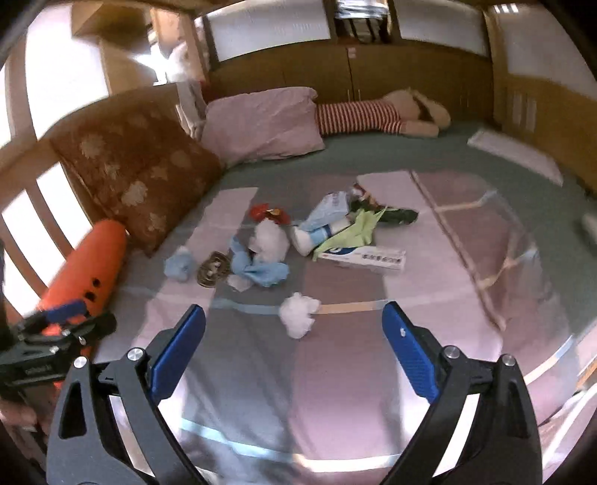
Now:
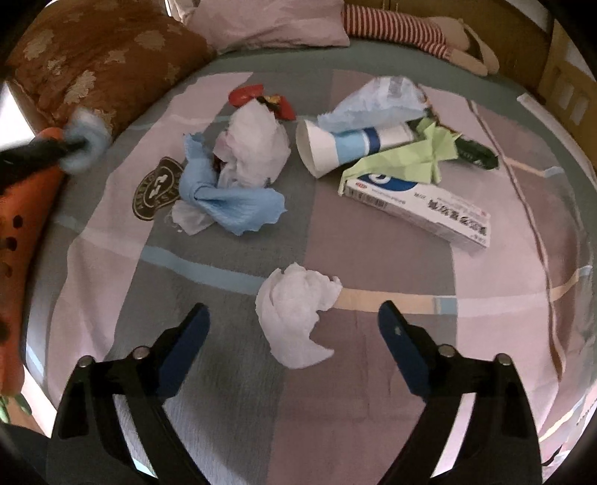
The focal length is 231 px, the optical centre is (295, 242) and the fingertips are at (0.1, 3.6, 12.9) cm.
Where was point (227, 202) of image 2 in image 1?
[259, 271]
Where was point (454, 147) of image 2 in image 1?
[376, 221]
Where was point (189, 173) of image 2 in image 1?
[236, 260]
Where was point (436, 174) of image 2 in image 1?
[367, 239]
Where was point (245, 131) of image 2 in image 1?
[264, 236]
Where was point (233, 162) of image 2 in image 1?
[260, 252]
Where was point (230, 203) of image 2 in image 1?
[261, 271]
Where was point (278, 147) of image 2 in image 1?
[282, 242]
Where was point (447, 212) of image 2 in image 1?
[374, 257]
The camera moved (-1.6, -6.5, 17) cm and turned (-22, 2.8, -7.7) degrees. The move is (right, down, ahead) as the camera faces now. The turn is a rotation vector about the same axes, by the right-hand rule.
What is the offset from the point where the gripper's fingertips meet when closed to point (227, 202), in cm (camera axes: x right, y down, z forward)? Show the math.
In image 1: (259, 271)
Lens distortion: too large to triangulate
Depth by eye ≈ 15.8 cm
Right of the camera ≈ -4.9 cm
Down from the camera ≈ -2.9 cm
From the fingertips = (right, down, depth) − fingertips = (-4.9, -2.9, 15.8) − (0.1, 3.6, 12.9) = (-5.0, -6.5, 2.9) cm
Between the fingers? no
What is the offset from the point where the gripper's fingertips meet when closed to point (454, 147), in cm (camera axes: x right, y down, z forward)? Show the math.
In image 1: (376, 221)
Lens distortion: too large to triangulate
Depth by eye ≈ 15.0 cm
Right of the camera ≈ 13.6 cm
Down from the camera ≈ -8.2 cm
From the fingertips = (right, down, depth) − fingertips = (13.6, -8.2, 15.0) − (0.1, 3.6, 12.9) = (13.5, -11.8, 2.1) cm
Between the fingers? no
